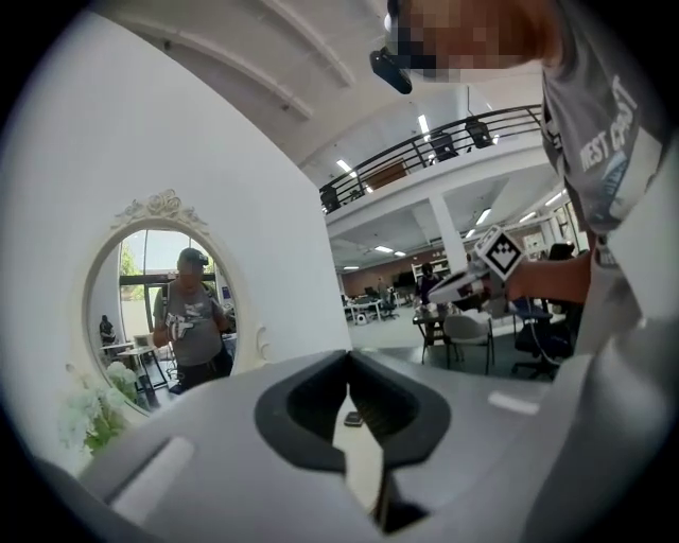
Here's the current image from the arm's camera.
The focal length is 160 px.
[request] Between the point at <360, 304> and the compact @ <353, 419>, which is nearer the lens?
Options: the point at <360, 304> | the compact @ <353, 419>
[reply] the compact @ <353, 419>
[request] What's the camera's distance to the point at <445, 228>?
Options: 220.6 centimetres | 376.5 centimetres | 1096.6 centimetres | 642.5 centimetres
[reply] 220.6 centimetres
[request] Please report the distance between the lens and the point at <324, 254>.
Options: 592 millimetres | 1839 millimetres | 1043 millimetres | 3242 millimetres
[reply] 1043 millimetres
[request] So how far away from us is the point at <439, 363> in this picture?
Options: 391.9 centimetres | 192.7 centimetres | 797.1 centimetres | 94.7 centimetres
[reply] 192.7 centimetres
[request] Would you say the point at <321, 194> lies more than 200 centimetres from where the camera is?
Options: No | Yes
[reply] Yes
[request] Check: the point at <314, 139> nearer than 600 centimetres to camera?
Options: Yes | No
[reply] Yes
